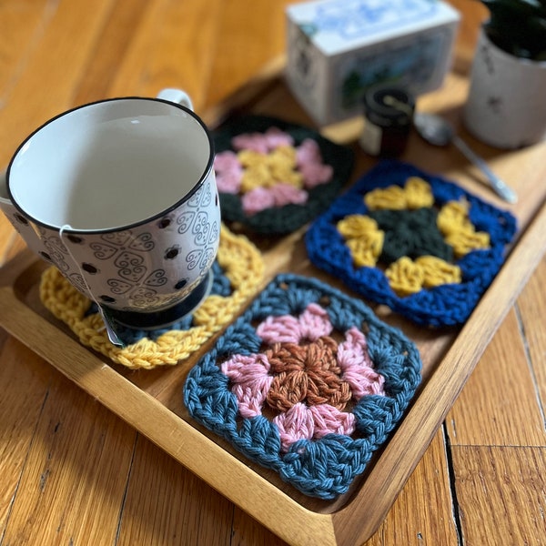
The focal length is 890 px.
- How far do you reckon the dark green crochet coaster at pixel (283, 210) is from the yellow crochet coaster at pixel (175, 338)? Use a full sentence.
- Going straight from the dark green crochet coaster at pixel (283, 210) to the yellow crochet coaster at pixel (175, 338) covers 12.4 cm.
- Which is the far one, the metal spoon at pixel (449, 136) or the crochet granny square coaster at pixel (306, 383)? Use a full sentence.
- Depth comparison of the metal spoon at pixel (449, 136) and the crochet granny square coaster at pixel (306, 383): the farther is the metal spoon.
- how far away is the jar lid at pixel (389, 105) from the camera in this shot
Use a full sentence.
- Relative to the camera, the jar lid at pixel (389, 105) sits at a depth of 64.0 cm.
- Of the small glass jar at pixel (387, 120) and pixel (388, 363), is the latter farther from the camera?
- No.
- Is the separation between pixel (294, 298) and the camera under 40 cm?
- No.
